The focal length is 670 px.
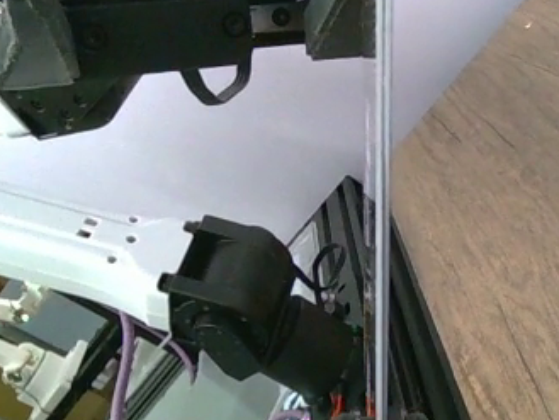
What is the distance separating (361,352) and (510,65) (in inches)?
11.27

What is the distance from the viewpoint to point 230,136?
75.1 centimetres

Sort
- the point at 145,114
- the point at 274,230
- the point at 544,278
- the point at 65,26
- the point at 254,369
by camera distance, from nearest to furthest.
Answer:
the point at 65,26, the point at 544,278, the point at 254,369, the point at 145,114, the point at 274,230

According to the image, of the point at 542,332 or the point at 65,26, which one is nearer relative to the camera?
the point at 65,26

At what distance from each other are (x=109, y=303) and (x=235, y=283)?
0.287 feet

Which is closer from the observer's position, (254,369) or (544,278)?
(544,278)

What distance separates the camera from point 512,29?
1.984 ft

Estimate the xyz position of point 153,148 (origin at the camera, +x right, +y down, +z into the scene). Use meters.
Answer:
(-0.137, -0.068, 0.757)

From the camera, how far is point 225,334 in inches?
17.01

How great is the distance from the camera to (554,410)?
310 millimetres

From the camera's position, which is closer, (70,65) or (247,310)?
(70,65)

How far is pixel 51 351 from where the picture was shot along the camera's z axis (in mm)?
1449

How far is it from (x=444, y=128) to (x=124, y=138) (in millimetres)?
351

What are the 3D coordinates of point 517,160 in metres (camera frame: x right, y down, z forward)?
(0.174, -0.036, 0.468)

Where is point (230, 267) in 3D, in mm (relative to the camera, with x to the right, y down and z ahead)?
(-31, 38, 443)

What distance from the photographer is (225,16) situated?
0.644 ft

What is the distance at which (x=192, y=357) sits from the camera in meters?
0.830

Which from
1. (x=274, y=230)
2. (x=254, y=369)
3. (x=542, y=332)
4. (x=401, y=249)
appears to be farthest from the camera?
(x=274, y=230)

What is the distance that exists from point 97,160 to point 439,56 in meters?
0.392

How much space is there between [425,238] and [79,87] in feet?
1.000

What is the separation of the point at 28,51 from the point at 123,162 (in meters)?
0.621

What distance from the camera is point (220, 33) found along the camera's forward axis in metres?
0.198

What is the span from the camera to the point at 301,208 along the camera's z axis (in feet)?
2.589
